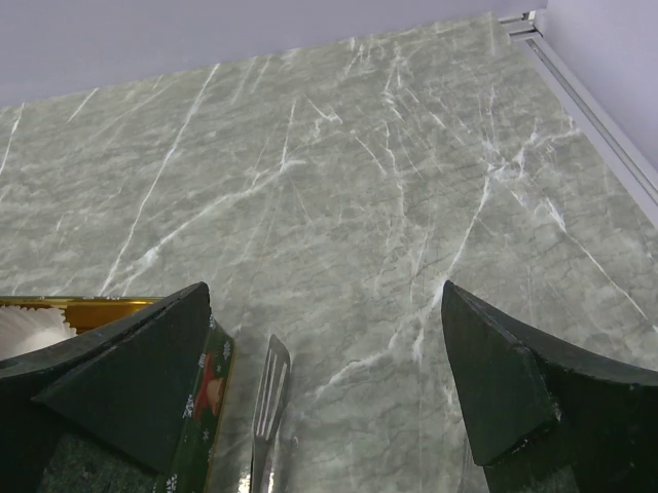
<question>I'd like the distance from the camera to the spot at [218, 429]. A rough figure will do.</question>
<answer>23 cm.</answer>
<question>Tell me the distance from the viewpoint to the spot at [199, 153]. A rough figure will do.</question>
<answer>38 cm.</answer>
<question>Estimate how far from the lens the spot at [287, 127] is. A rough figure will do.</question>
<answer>39 cm.</answer>
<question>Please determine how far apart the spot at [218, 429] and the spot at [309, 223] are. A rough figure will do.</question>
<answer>16 cm.</answer>
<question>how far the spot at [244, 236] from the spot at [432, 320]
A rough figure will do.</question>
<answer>16 cm.</answer>
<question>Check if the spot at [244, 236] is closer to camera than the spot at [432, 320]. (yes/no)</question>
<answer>No.</answer>
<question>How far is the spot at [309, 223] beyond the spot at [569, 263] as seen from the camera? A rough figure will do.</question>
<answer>5 cm.</answer>
